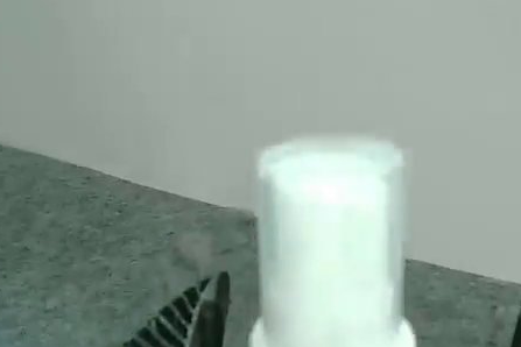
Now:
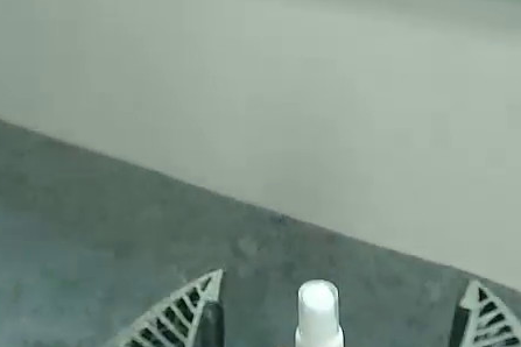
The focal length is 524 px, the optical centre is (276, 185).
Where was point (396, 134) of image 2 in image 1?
[436, 52]
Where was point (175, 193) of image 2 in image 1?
[97, 191]
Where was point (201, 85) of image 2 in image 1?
[132, 16]
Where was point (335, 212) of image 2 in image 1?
hidden
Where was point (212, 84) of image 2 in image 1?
[148, 11]
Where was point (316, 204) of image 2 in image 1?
hidden
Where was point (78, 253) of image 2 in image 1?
out of view
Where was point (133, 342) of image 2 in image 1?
on the gripper
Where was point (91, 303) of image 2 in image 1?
out of view
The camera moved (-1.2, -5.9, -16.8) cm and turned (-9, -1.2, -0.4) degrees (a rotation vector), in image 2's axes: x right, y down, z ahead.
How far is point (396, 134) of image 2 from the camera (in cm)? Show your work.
Same point in image 1: (436, 52)
Lens distortion: small
Corrected for the turn = (436, 52) rotated by (9, 1.2, 0.4) degrees = (459, -40)
Shift in y = -40 − 134 = -174 px
Pixels from centre = -40 − 185 = -225 px
Depth = (focal length × move down − pixels from centre × move ahead) ÷ shift = (524 × (-5.9) − (-225) × (-16.8)) ÷ (-174) = (-3091.6 − 3780) ÷ (-174) = -6871.6 ÷ (-174) = 39.5 cm
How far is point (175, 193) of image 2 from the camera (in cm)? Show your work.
Same point in image 1: (97, 191)
Lens distortion: small
Corrected for the turn = (97, 191) rotated by (9, 1.2, 0.4) degrees = (108, 107)
Shift in y = 107 − 193 = -86 px
Pixels from centre = 107 − 185 = -78 px
Depth = (focal length × move down − pixels from centre × move ahead) ÷ shift = (524 × (-5.9) − (-78) × (-16.8)) ÷ (-86) = (-3091.6 − 1310.4) ÷ (-86) = -4402 ÷ (-86) = 51.2 cm
